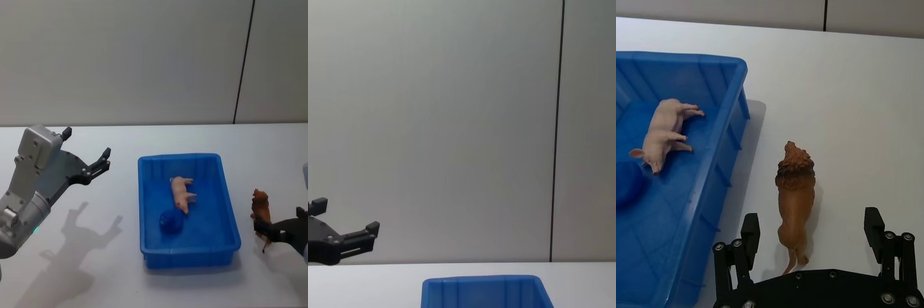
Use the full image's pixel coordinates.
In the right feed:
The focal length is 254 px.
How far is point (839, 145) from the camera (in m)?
0.292
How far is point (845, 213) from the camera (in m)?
0.248
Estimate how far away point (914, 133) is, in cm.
30.1
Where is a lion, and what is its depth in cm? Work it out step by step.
Position in the image: (794, 199)
Opposite edges: (795, 144), (795, 265)
Span in the image = 265 - 144 = 121 px
Actual span ≈ 9.8 cm
Depth = focal length × actual span / span in the image = 254 × 9.8 / 121 = 20.6 cm
